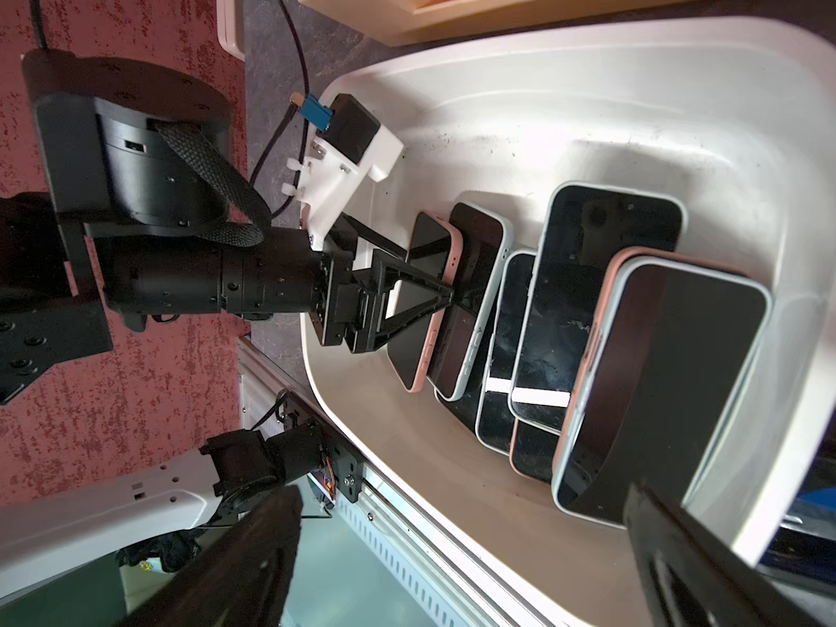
> How far should you strafe to line up with the phone at pixel (488,231)? Answer in a sentence.
I need to move sideways to line up with the phone at pixel (488,231), and the move is 0.8 inches right.
> In the wrist cam, what up/down offset separates the end effector's pointing axis from the phone at pixel (488,231)? Answer in a sentence.
According to the wrist camera, the phone at pixel (488,231) sits relative to the claw's center line at 0.6 inches up.
